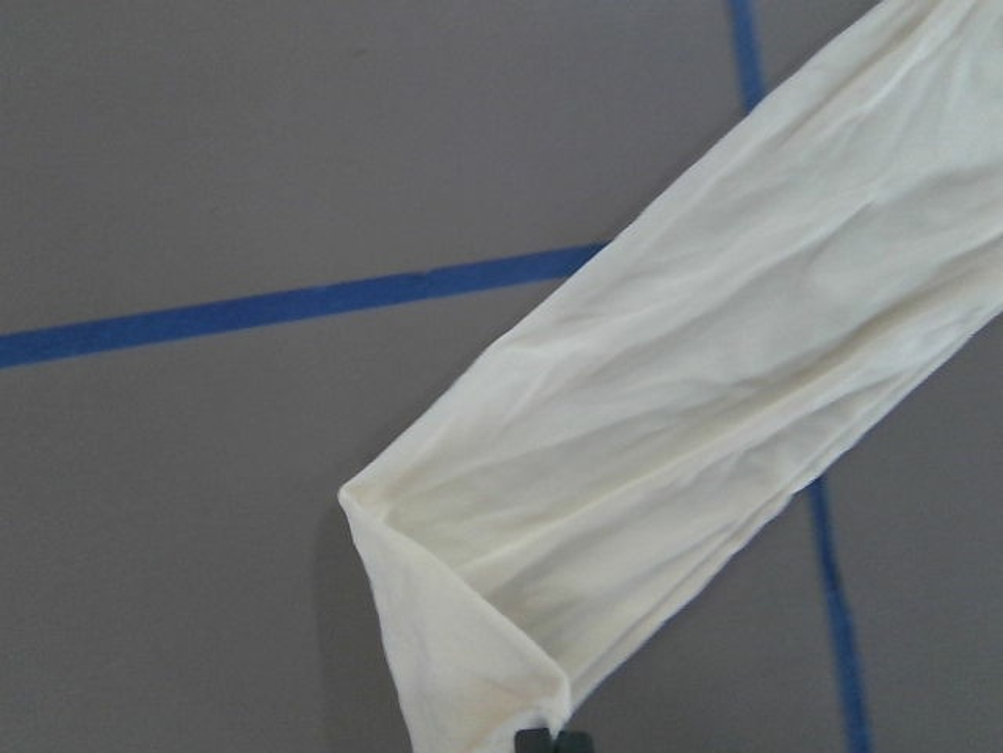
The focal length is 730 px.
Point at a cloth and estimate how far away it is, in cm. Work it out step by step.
Pixel: (615, 447)
Opposite edges: (597, 258), (808, 481)
Apparent size = √((808 - 597)² + (481 - 258)²) = 307 px
Physical size ≈ 11.2 cm
Depth = focal length · physical size / apparent size = 730 · 11.2 / 307 = 26.6 cm
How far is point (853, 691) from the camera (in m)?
0.268
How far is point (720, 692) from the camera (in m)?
0.259
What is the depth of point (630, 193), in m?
0.263
